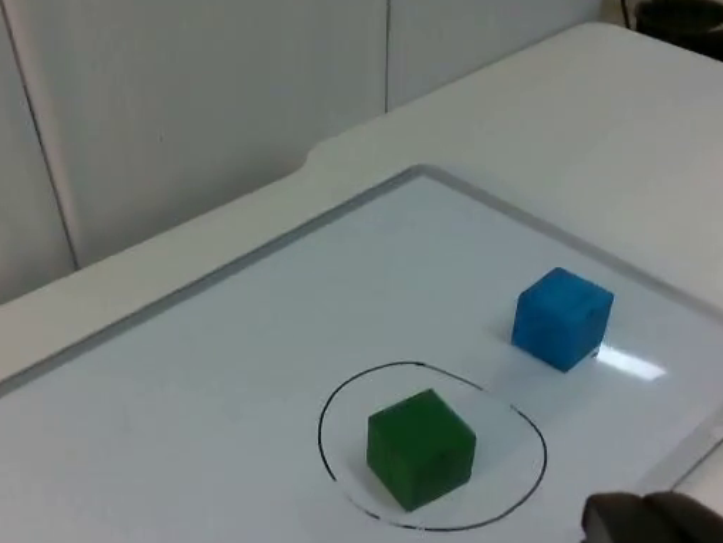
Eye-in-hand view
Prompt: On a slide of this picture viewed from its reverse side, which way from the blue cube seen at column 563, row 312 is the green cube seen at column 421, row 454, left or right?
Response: Right

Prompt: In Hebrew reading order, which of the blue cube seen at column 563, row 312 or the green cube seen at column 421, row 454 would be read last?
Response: The green cube

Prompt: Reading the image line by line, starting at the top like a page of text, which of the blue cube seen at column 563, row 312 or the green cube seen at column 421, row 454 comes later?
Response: The green cube

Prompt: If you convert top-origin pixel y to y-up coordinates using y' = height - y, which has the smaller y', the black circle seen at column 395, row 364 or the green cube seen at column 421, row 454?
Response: The green cube

